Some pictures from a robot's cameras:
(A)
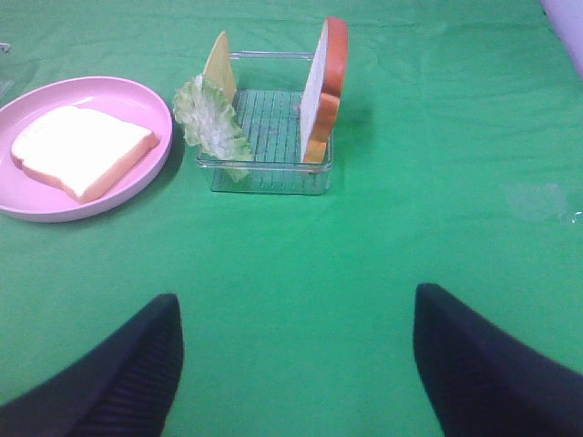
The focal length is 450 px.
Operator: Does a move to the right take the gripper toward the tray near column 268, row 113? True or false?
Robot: False
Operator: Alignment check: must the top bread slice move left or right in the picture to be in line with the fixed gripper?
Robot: Right
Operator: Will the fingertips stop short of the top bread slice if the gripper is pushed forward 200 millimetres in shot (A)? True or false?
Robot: True
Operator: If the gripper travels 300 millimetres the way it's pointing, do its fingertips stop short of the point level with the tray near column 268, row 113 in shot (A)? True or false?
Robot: True
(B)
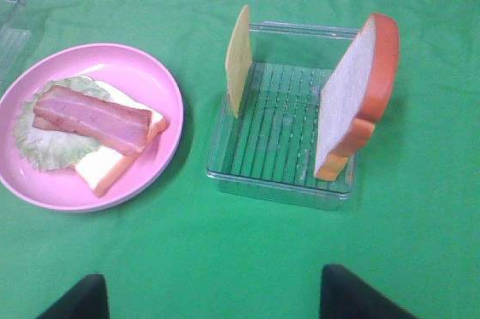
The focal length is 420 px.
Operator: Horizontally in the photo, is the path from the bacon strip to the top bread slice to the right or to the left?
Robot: Right
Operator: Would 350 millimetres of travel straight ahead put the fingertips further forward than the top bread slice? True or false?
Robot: True
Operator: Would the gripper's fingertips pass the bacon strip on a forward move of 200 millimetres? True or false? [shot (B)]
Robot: False
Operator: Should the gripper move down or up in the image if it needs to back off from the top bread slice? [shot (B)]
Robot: Down
